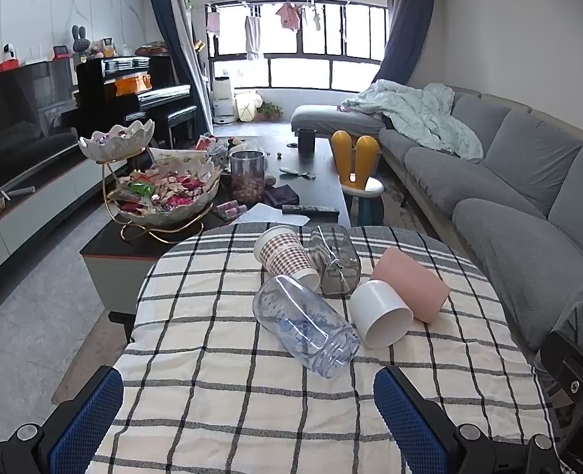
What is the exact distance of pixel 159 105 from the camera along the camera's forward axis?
249.8 centimetres

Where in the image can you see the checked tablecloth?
(242,421)

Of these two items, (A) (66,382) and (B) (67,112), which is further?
(B) (67,112)

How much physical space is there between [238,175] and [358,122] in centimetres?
181.7

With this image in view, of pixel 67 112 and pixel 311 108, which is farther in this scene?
pixel 311 108

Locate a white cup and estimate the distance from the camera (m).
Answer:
(379,312), 0.318 m

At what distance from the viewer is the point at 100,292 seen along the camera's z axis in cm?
71.2

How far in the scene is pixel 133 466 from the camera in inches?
7.68

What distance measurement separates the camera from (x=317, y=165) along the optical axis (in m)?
1.255

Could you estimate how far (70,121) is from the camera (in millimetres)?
1723

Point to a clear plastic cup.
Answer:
(304, 325)

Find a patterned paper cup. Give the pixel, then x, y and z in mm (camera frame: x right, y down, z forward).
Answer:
[285,257], at (-8, 27, 409)

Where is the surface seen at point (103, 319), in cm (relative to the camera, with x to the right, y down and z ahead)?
(-70.9, 29.8, 95.8)

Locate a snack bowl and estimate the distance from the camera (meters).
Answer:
(165, 194), 0.711 meters

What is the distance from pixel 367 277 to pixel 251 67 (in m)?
4.668

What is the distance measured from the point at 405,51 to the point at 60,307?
368.1 cm

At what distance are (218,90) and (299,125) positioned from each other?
2.584 metres

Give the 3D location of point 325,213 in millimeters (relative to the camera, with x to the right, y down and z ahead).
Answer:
(93, -63, 827)

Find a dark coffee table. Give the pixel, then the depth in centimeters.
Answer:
[301, 179], 108.1 centimeters

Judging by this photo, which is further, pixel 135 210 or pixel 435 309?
pixel 135 210

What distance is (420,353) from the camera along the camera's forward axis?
0.344 metres

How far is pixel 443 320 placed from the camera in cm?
39.1

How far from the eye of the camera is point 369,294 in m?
0.346
